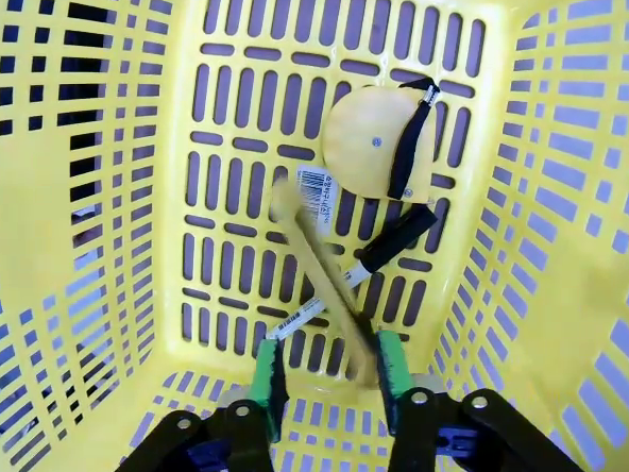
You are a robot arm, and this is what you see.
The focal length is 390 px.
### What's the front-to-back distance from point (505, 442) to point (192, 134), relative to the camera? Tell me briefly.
Point (192, 134) is farther by 0.141 m.

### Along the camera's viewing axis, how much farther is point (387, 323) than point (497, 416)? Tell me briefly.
About 0.159 m.

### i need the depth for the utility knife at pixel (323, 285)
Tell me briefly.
0.206 m from the camera.

